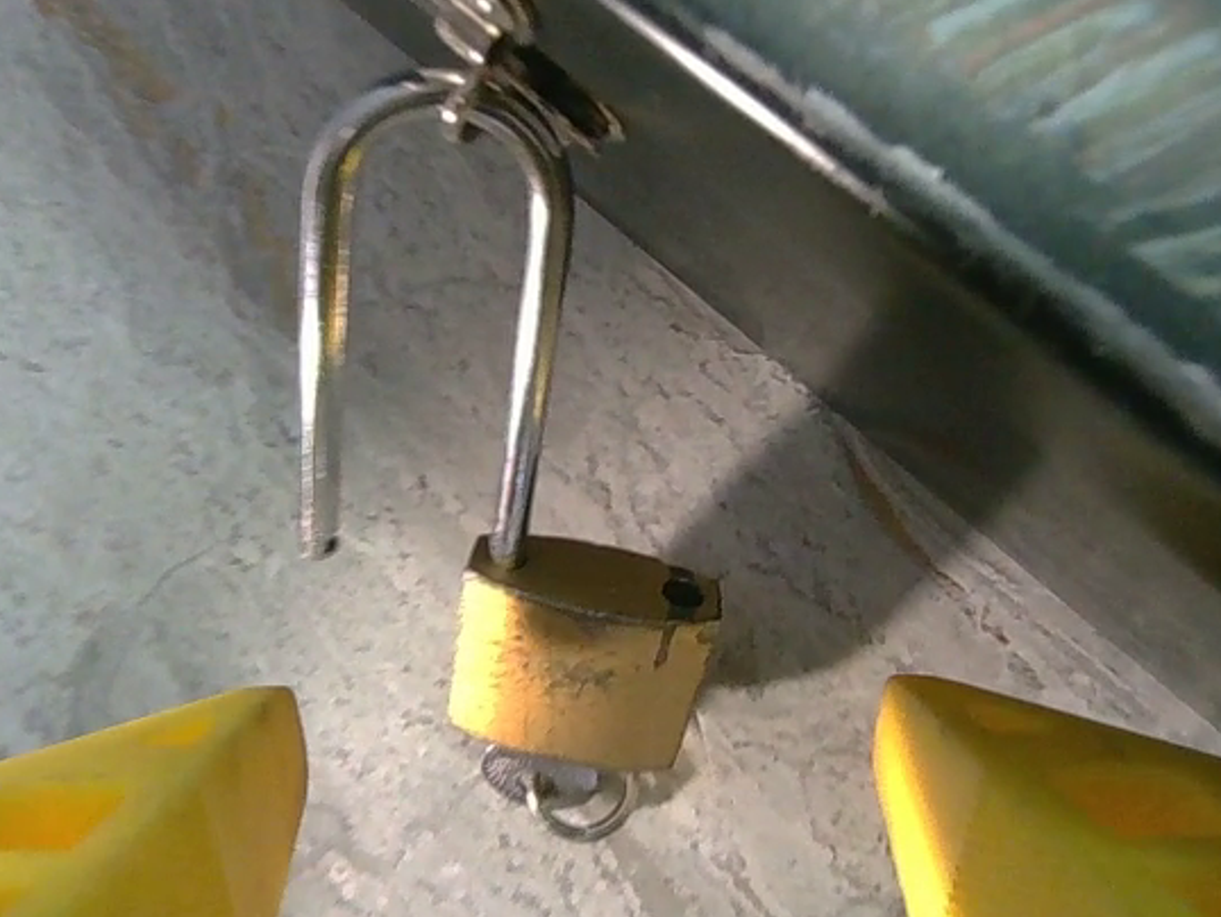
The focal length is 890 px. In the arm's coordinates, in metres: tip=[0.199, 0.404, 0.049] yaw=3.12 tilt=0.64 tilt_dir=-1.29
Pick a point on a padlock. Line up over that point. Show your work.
Padlock: at (586, 638)
Spot straight below the gripper: (608, 710)
Offset right in the image ≈ -0.001 m
Offset up in the image ≈ 0.008 m
Image right, in the arm's axes = (cos(yaw), sin(yaw)) = (cos(3.12), sin(3.12)) = (-1.000, 0.022)
Image up, in the arm's axes = (-sin(yaw), cos(yaw)) = (-0.022, -1.000)
Move = offset right * image right + offset up * image up = -0.001 * (-1.000, 0.022) + 0.008 * (-0.022, -1.000) = (0.001, -0.008) m
Goal = tip + move = (0.199, 0.404) + (0.001, -0.008) = (0.200, 0.396) m
Length of the move = sqrt(0.001^2 + (-0.008)^2) = 0.008 m
Lined up before the move (within 0.02 m)? 0.008 < 0.02, so yes
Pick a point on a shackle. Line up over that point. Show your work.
Shackle: at (470, 105)
Spot straight below the gripper: (608, 710)
Offset right in the image ≈ -0.002 m
Offset up in the image ≈ 0.054 m
Image right, in the arm's axes = (cos(yaw), sin(yaw)) = (cos(3.12), sin(3.12)) = (-1.000, 0.022)
Image up, in the arm's axes = (-sin(yaw), cos(yaw)) = (-0.022, -1.000)
Move = offset right * image right + offset up * image up = -0.002 * (-1.000, 0.022) + 0.054 * (-0.022, -1.000) = (0.001, -0.054) m
Goal = tip + move = (0.199, 0.404) + (0.001, -0.054) = (0.200, 0.350) m
Length of the move = sqrt(0.001^2 + (-0.054)^2) = 0.054 m
Lined up before the move (within 0.02 m)? 0.054 >= 0.02, so no
